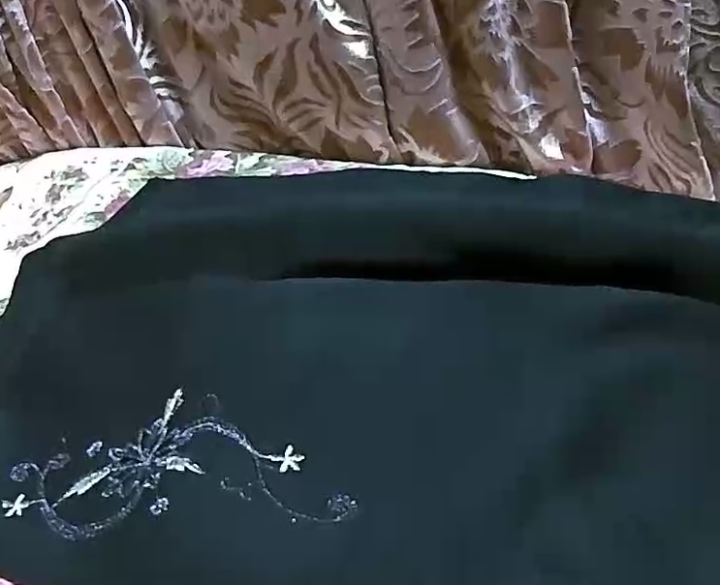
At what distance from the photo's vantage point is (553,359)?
0.834ft

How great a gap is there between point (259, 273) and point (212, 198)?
123 mm

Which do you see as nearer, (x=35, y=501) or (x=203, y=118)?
(x=35, y=501)

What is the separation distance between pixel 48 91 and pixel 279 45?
271mm

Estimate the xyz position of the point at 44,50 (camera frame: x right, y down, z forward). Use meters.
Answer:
(-0.342, -0.282, 0.547)

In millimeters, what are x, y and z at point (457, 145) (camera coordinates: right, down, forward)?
(88, -142, 549)

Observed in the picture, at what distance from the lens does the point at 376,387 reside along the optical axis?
24.7 centimetres

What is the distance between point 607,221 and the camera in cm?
31.2

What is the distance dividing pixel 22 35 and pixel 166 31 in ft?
0.540

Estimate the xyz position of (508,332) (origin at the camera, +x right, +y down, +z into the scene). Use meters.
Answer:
(0.069, 0.018, 0.273)

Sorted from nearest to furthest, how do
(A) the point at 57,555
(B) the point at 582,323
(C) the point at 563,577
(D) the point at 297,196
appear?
(C) the point at 563,577, (A) the point at 57,555, (B) the point at 582,323, (D) the point at 297,196

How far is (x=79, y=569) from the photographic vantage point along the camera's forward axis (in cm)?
17.9

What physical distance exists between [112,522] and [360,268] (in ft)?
0.601

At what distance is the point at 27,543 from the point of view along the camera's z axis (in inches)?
7.45

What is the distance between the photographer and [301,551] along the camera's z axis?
0.178 meters

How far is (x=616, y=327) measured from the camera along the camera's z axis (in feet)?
0.886

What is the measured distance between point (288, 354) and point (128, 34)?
1.479 feet

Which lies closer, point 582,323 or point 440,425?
point 440,425

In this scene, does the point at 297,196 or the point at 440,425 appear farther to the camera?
the point at 297,196

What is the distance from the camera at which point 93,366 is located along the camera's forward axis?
0.281 meters

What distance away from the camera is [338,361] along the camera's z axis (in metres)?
0.264

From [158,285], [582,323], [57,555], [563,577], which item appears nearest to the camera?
[563,577]

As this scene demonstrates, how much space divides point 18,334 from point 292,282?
177mm
